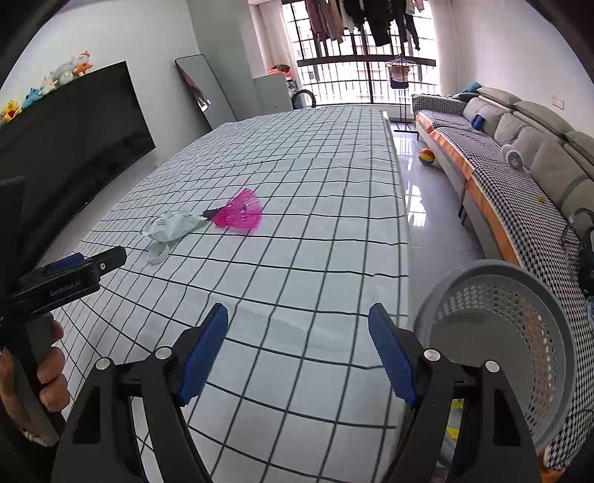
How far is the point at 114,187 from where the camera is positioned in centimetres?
114.0

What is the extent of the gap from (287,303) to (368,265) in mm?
90

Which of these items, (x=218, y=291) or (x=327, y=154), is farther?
(x=327, y=154)

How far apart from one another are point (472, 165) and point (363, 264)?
122.8 cm

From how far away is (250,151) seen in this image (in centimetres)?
56.6

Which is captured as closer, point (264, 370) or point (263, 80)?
point (264, 370)

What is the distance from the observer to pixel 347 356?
0.164 metres

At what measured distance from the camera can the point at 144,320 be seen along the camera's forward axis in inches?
8.84

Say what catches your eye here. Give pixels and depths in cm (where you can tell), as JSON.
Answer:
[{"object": "counter", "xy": [316, 260], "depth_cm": 24.6}, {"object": "basket", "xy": [520, 323]}]

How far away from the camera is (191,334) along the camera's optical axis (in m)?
0.084

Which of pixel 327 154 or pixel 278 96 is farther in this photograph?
pixel 278 96

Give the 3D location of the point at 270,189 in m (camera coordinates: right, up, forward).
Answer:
(-0.047, 0.109, 0.379)

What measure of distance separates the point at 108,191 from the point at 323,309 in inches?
64.53

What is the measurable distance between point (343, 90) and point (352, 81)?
0.238 meters

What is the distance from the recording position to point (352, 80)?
114.63 inches

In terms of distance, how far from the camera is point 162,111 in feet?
4.571

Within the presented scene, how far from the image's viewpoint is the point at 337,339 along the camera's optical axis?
0.582 feet

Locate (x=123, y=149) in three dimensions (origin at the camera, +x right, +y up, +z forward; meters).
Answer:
(-1.197, 0.706, 1.094)
